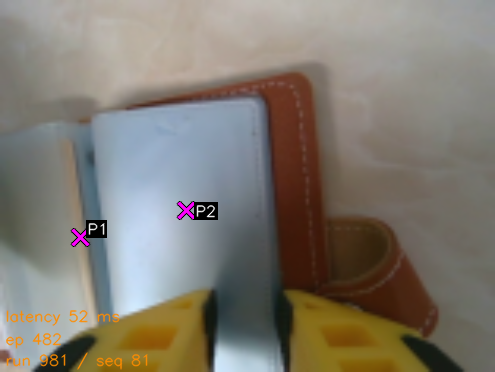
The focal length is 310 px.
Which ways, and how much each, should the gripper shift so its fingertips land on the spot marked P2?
0.019 metres to the left; 0.028 metres up; 0.010 metres forward.
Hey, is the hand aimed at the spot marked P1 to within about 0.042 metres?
Nope.
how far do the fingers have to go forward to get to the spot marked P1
~0.020 metres.
